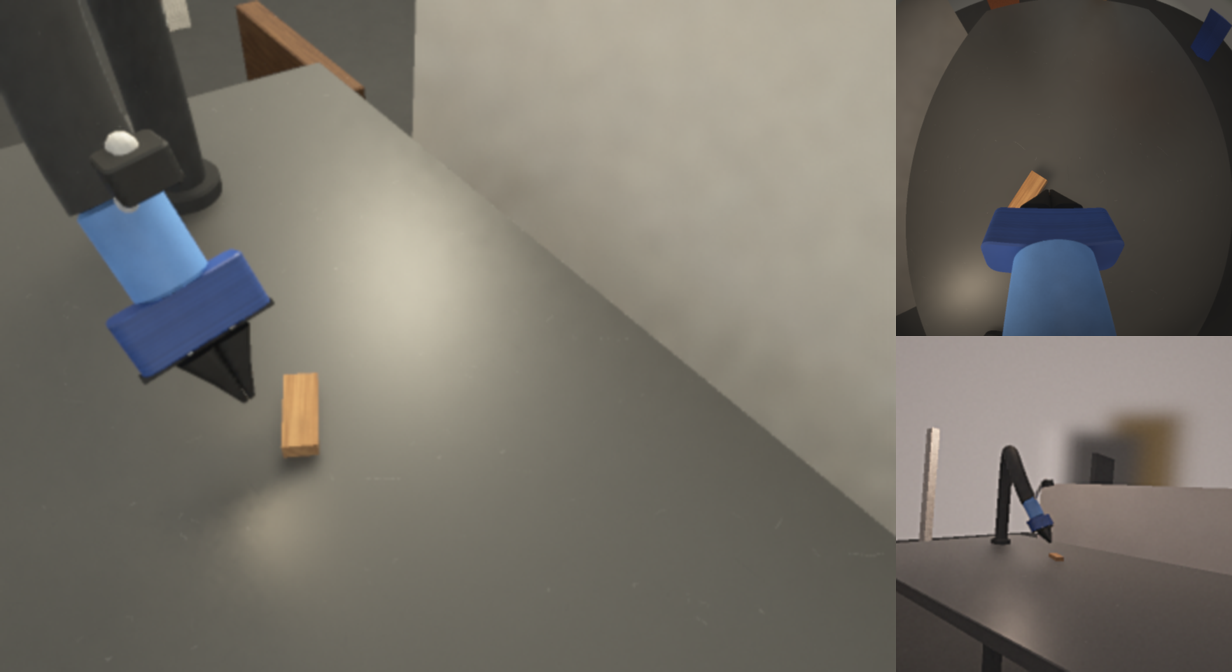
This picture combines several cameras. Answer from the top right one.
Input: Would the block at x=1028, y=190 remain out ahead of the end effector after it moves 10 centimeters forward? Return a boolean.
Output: False
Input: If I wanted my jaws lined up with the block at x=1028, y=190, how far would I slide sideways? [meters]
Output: 0.030 meters to the left.
